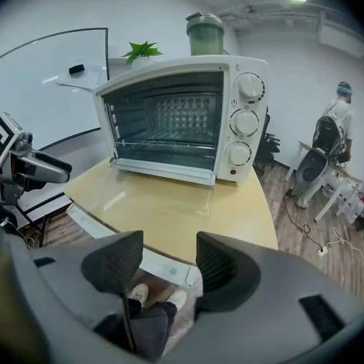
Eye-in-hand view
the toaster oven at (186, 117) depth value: 40.8 cm.
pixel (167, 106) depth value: 39.8 cm.
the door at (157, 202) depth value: 22.7 cm.
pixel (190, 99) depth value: 35.4 cm.
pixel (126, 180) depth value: 29.0 cm.
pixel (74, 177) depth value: 85.1 cm.
